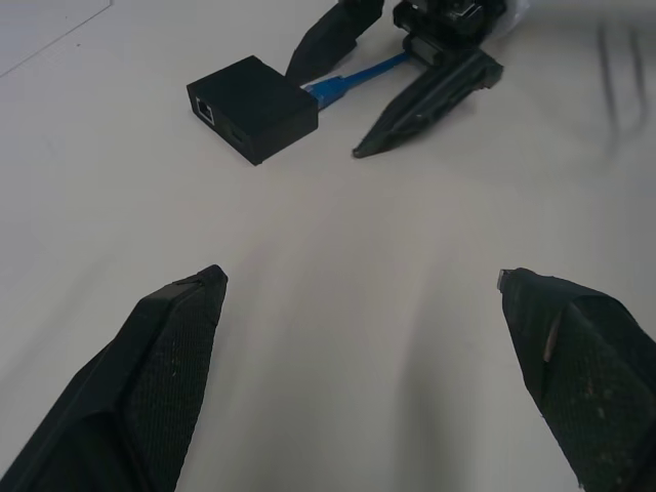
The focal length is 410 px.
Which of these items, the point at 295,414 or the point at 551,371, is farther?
the point at 295,414

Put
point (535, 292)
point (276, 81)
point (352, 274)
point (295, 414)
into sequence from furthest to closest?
point (276, 81), point (352, 274), point (295, 414), point (535, 292)

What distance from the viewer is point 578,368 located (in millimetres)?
70

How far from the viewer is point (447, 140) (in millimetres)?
214

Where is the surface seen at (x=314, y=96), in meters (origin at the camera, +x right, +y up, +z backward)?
(-0.007, 0.078, -0.207)

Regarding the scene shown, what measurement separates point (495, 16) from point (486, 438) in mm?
202

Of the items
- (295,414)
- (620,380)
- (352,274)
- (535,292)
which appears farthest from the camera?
(352,274)

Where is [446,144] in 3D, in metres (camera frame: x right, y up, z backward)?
(0.062, 0.055, -0.212)

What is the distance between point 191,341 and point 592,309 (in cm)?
7.5

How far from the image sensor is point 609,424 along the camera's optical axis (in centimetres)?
6.3

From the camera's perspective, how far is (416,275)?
0.168 meters

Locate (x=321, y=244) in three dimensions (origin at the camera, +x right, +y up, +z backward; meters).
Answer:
(-0.003, 0.001, -0.177)

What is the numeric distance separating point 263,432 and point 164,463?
0.069 m

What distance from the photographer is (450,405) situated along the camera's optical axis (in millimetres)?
140

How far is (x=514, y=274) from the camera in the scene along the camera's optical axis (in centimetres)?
9.5

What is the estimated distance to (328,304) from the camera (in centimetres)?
16.1

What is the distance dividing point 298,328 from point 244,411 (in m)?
0.036

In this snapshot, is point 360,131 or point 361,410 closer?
point 361,410

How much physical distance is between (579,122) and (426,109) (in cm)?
9.5

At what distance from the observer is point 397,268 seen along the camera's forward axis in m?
0.170

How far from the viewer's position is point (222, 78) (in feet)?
0.703
